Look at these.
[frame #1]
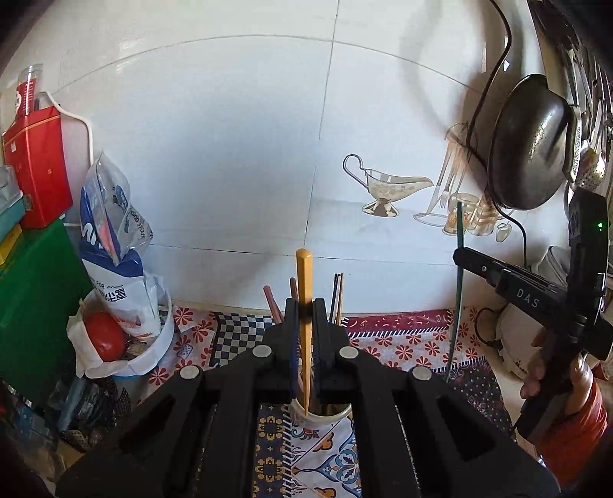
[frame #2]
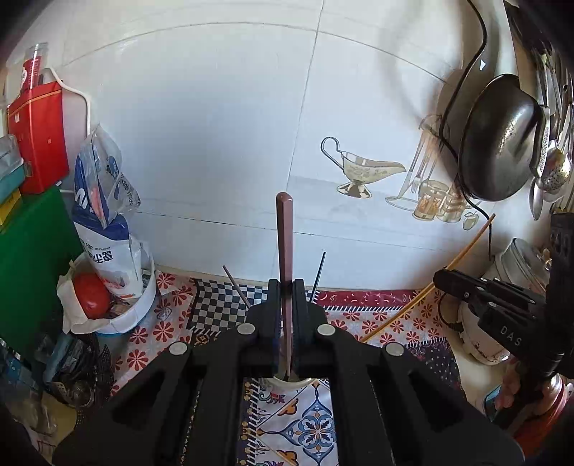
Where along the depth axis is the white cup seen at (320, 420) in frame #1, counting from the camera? 22.5cm
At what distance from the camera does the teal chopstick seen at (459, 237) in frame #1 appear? 21.9cm
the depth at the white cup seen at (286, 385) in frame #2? 22.8cm
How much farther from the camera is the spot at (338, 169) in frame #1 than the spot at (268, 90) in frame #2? 5.1cm
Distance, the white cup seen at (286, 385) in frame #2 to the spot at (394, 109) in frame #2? 38.1cm
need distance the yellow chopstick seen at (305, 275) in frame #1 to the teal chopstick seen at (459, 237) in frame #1 19.8cm
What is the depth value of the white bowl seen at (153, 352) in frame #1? 25.3cm
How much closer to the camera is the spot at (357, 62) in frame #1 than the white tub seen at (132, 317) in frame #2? 5.7cm
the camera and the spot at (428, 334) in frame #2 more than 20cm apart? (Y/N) Y
